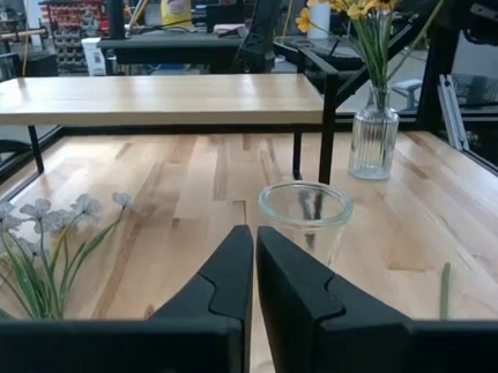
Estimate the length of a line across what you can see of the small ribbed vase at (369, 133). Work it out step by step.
True size ≈ 5.9 cm
Opposite edges: (352, 131), (396, 137)
Size in the image = sqrt((396 - 352)^2 + (137 - 131)^2) = 44 px
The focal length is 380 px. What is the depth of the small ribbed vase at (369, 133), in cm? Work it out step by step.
Depth = focal length * true size / size in the image = 380 * 5.9 / 44 = 51.0 cm
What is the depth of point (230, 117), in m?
0.451
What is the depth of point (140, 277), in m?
0.384
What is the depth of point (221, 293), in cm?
6.6
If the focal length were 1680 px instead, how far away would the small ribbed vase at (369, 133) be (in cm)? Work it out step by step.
Depth = focal length * true size / size in the image = 1680 * 5.9 / 44 = 225.3 cm
